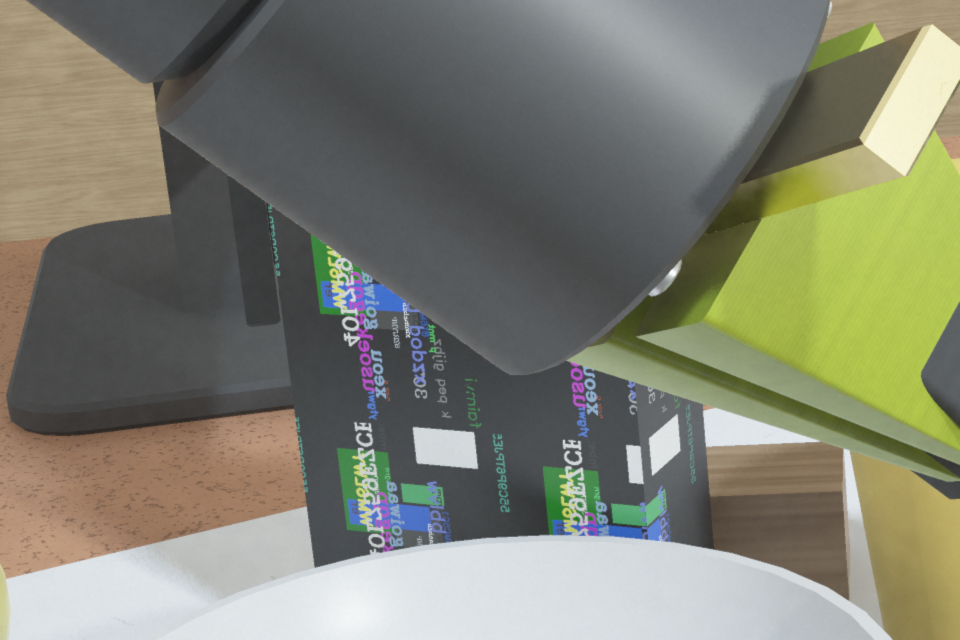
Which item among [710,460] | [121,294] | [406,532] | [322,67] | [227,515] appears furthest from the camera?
[121,294]

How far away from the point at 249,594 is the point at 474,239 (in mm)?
278

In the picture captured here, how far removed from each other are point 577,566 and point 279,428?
23.5 cm

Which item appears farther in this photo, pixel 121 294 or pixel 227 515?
pixel 121 294

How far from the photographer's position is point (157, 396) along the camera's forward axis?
762mm

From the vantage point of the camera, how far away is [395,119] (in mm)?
248

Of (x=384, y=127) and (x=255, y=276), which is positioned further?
(x=255, y=276)

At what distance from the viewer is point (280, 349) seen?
79.2 centimetres

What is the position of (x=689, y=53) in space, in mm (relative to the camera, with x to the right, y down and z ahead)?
(21, -26, 250)

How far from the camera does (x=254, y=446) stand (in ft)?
2.426

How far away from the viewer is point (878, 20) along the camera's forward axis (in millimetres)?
2829

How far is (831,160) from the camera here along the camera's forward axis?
0.783ft

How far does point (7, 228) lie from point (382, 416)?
2428mm

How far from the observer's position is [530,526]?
0.548m

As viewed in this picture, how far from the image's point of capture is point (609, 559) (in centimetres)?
52.9

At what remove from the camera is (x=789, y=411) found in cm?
28.6

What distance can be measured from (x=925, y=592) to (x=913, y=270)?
0.791ft

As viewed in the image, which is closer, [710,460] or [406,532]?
[406,532]

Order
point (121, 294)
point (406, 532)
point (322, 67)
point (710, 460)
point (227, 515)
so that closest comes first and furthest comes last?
1. point (322, 67)
2. point (406, 532)
3. point (710, 460)
4. point (227, 515)
5. point (121, 294)

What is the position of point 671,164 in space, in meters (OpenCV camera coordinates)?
(0.019, -0.015, 0.250)

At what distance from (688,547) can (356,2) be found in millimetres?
295

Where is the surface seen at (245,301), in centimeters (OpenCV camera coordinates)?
(-5.5, -0.4, 59.7)
